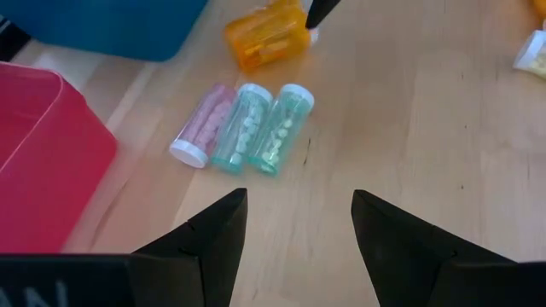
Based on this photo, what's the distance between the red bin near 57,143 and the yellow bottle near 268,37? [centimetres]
about 15.8 cm

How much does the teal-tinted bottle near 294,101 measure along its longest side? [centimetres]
about 6.6 cm

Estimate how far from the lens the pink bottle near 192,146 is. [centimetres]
about 18.6 cm

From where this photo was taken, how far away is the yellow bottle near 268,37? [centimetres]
about 21.2 cm

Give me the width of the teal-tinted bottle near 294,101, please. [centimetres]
about 2.5 cm

